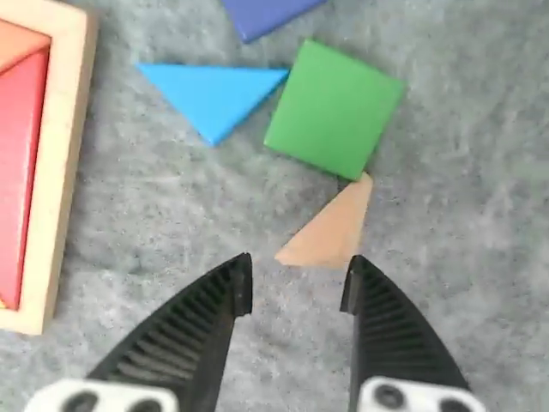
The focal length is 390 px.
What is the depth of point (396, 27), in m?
0.127
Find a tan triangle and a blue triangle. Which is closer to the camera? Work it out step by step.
Tan triangle: pixel (330, 233), depth ≈ 14.9 cm
Blue triangle: pixel (214, 93), depth ≈ 12.3 cm
Depths: 12.3 < 14.9
Closer to the camera: blue triangle
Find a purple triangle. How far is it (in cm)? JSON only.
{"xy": [265, 13], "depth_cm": 11.8}
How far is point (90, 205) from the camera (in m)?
0.147
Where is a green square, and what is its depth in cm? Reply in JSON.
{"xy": [334, 106], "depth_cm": 12.7}
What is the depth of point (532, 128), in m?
0.138
